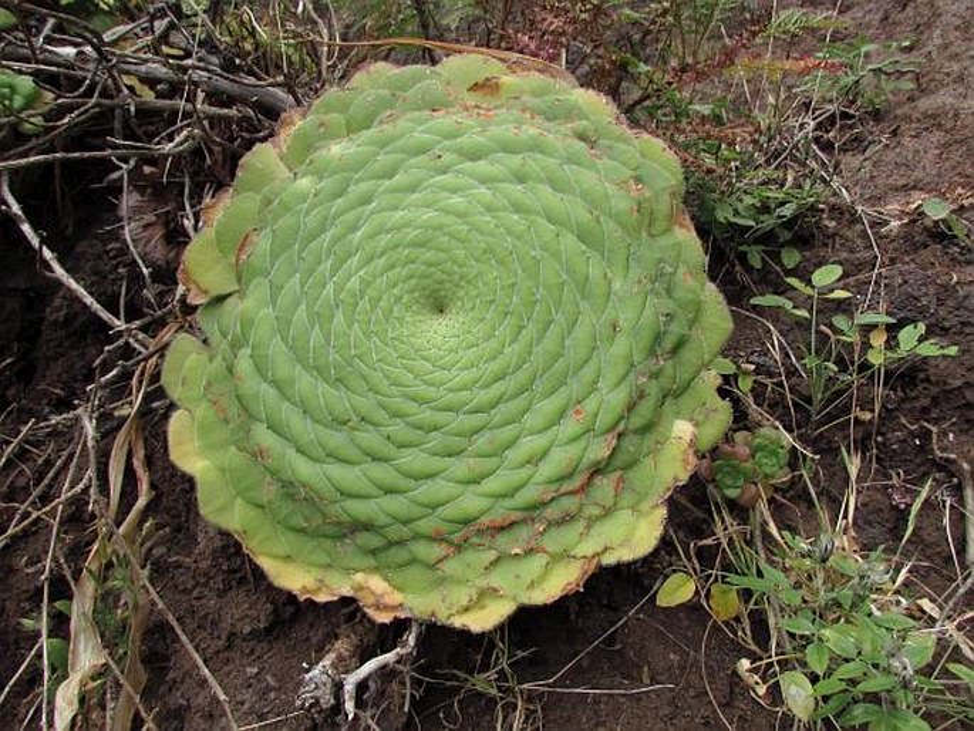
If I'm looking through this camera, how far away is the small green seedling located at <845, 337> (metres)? 0.894 metres
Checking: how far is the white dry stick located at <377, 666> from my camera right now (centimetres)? 77.8 centimetres
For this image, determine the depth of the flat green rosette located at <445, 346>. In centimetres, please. 78.8 centimetres
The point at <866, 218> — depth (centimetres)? 98.6 centimetres
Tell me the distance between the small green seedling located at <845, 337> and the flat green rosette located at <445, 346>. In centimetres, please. 28.1 centimetres
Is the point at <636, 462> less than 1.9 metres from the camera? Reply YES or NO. YES
